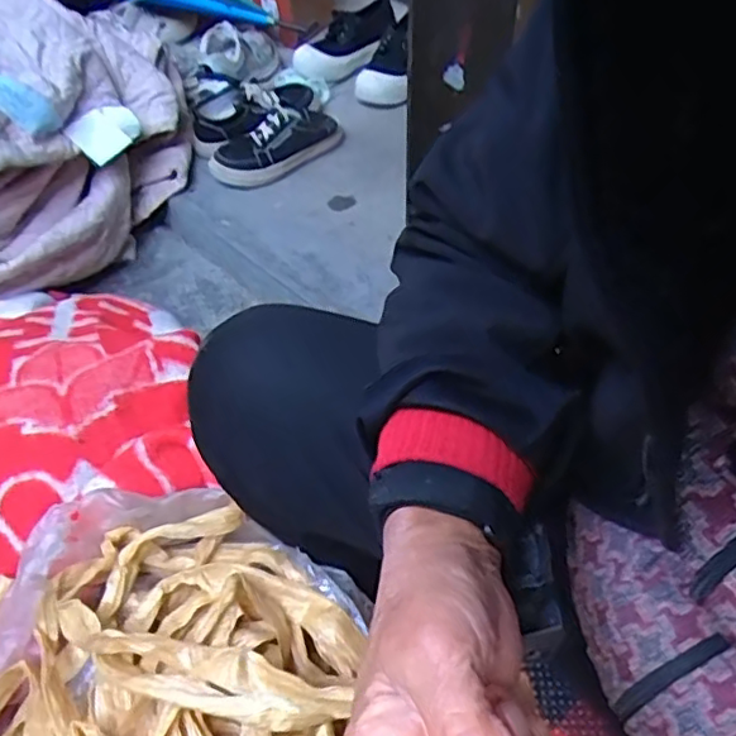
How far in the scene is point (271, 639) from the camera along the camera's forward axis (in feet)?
1.68

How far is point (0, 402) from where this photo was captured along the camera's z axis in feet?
2.36

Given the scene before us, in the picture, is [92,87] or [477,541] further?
[92,87]

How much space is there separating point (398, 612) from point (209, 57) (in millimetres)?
1300

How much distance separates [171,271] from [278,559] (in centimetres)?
75.8

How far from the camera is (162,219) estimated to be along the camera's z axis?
1.24m

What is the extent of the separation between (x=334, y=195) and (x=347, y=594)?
2.565 ft

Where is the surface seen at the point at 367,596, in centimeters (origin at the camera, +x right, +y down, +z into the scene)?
(-0.1, 18.4, 56.7)

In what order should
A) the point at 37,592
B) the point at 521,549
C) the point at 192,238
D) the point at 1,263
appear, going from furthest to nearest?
the point at 192,238 > the point at 1,263 > the point at 37,592 > the point at 521,549

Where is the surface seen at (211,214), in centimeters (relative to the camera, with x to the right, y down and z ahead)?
(-25.8, -25.4, 116.4)

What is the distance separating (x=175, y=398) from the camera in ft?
2.53

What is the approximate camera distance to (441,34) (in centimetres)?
66.6

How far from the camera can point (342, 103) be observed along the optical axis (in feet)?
4.50

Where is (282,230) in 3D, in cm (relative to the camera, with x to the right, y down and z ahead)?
(-13.8, -22.1, 113.4)

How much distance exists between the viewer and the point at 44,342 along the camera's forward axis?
2.609ft

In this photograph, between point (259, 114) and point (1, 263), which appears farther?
point (259, 114)

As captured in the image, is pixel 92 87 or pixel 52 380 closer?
pixel 52 380

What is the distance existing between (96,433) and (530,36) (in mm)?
569

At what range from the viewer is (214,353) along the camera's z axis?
49.3cm

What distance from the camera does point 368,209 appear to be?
1.15m

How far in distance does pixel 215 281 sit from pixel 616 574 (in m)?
0.90

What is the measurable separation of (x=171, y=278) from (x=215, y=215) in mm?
130

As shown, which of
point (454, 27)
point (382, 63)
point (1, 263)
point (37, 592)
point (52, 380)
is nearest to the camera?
point (37, 592)
